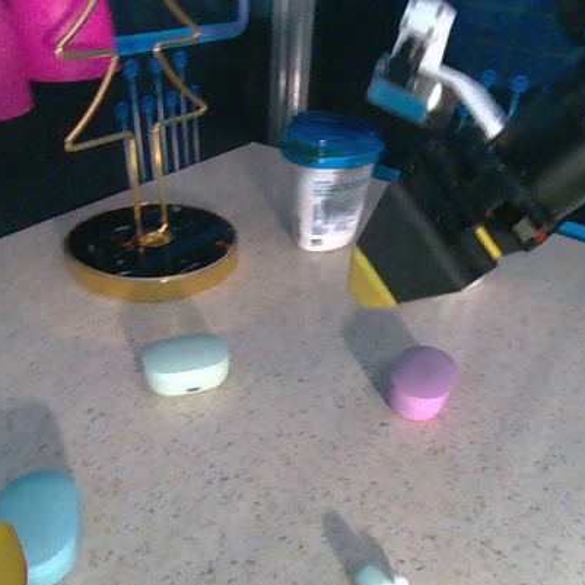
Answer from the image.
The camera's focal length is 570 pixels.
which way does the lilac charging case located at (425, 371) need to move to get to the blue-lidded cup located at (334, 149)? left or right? left
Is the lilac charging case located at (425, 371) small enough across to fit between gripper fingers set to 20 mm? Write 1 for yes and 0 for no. 0
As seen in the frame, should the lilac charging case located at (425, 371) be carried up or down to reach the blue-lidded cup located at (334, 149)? up
